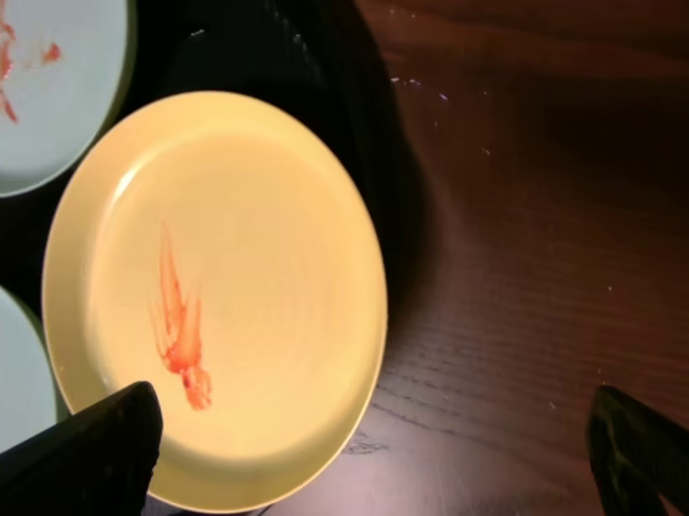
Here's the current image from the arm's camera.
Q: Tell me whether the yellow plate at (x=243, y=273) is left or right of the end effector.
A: Left.
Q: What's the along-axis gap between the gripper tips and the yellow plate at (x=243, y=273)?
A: About 12.2 centimeters.
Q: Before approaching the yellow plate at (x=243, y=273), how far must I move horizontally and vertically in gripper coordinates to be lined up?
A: 5.9 centimeters left, 2.6 centimeters down.
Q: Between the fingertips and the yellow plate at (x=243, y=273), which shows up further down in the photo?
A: The fingertips.
